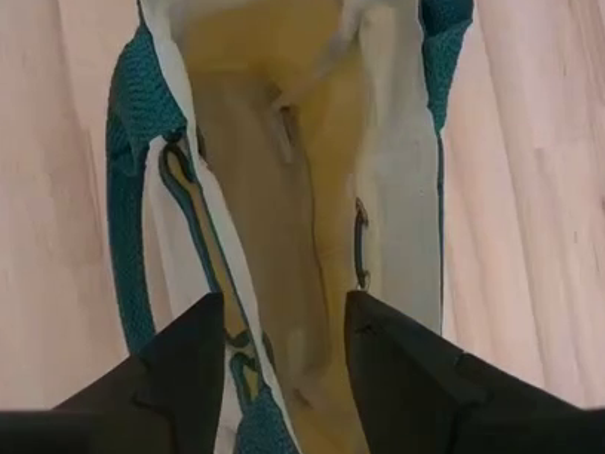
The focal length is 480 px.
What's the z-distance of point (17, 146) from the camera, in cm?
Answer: approximately 23.7 centimetres
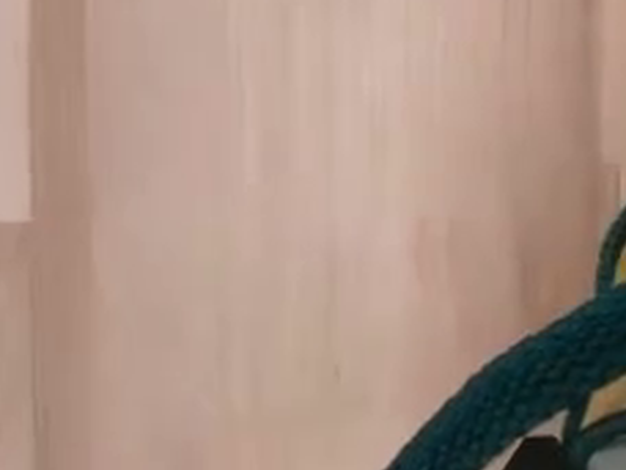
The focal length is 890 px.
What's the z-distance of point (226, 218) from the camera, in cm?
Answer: approximately 22.3 centimetres
